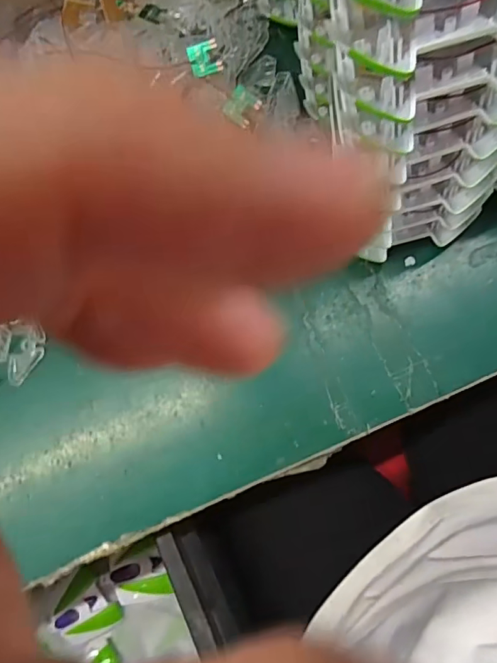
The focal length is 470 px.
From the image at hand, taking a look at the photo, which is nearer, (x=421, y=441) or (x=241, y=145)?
(x=241, y=145)

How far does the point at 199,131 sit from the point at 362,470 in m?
0.393

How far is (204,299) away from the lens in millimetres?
390

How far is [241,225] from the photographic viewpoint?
0.391 m

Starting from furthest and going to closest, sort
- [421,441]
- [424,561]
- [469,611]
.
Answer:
[421,441] → [424,561] → [469,611]

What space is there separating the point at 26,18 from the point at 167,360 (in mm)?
319

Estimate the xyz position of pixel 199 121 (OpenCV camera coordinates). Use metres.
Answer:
(-0.041, -0.178, 0.399)

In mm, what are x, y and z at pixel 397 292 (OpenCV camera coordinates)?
(117, -31, 370)

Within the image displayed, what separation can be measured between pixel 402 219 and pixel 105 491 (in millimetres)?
311

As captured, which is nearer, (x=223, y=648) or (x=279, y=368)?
(x=279, y=368)

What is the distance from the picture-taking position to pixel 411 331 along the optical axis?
36.4 centimetres

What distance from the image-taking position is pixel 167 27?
1.365ft

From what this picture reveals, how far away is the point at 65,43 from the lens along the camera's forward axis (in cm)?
40.3

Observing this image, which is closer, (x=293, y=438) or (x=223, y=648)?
(x=293, y=438)

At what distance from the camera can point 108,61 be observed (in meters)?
0.407

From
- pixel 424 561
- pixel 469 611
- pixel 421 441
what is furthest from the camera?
pixel 421 441

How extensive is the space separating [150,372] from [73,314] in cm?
8.3

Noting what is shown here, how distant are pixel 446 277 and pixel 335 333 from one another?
0.316 ft

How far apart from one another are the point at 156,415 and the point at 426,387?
0.212 m

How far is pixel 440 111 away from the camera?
250 millimetres

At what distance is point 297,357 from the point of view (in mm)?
374

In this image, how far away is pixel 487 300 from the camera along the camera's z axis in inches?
14.15

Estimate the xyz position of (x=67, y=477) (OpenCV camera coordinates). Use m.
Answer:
(-0.148, 0.119, 0.384)
